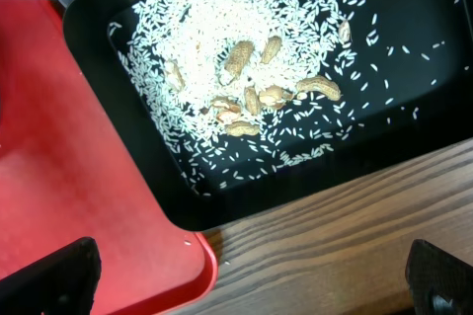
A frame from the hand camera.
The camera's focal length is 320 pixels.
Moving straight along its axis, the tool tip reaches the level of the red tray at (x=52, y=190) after 6.9 in.
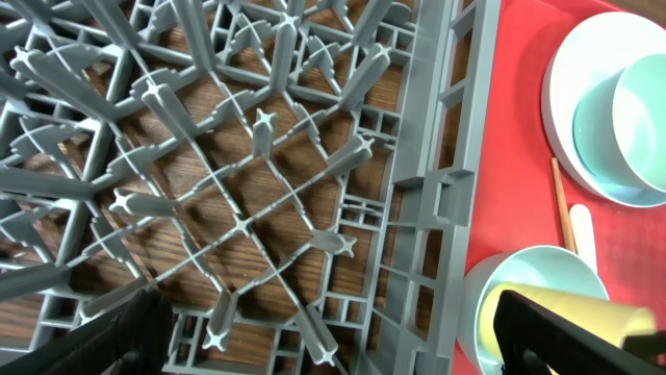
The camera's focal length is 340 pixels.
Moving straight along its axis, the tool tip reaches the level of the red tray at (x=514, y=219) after 7.2 in.
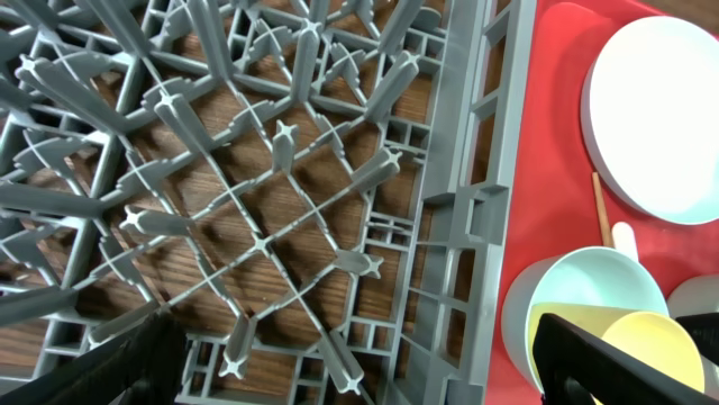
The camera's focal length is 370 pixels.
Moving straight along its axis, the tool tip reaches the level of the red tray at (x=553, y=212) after 7.7 in.
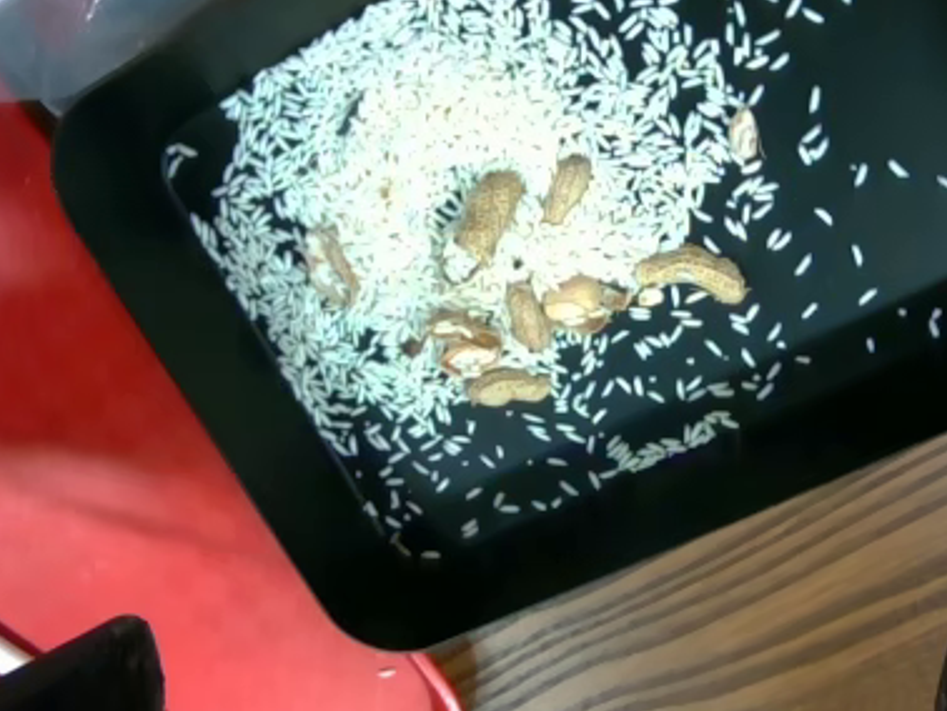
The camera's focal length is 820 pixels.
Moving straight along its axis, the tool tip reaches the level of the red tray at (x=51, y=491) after 6.7 in.
